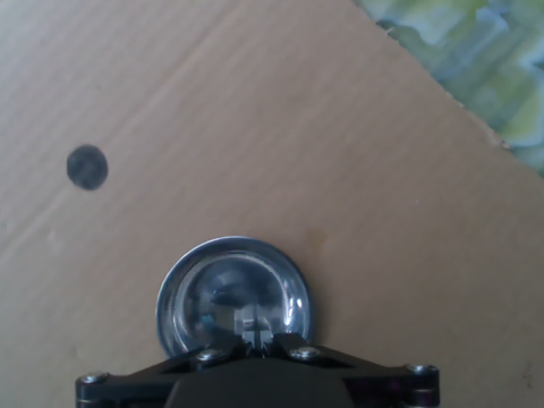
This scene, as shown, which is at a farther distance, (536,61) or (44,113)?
(536,61)

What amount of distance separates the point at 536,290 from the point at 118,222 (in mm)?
223

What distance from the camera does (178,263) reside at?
250mm

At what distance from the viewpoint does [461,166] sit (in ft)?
0.886

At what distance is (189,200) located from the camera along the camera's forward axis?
262 mm

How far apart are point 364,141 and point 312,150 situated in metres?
0.028

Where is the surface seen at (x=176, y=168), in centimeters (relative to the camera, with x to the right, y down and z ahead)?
(-4.9, -1.8, 26.1)

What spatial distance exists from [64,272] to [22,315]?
0.030 metres

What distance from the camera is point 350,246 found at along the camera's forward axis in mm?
268

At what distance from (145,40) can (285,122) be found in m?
0.081

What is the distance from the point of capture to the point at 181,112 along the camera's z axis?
10.21 inches

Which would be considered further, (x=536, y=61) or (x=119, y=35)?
(x=536, y=61)

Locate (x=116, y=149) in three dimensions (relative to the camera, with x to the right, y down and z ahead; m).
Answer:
(-0.079, -0.028, 0.258)

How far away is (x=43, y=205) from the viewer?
0.258 metres

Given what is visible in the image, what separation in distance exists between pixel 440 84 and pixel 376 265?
0.102 m

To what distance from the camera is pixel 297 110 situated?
26.3 cm

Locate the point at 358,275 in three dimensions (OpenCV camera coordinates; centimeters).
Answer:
(4.5, 3.8, 26.9)

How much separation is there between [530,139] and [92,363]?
0.259m

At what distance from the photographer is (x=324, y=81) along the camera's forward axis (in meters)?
0.263

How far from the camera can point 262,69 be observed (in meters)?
0.261
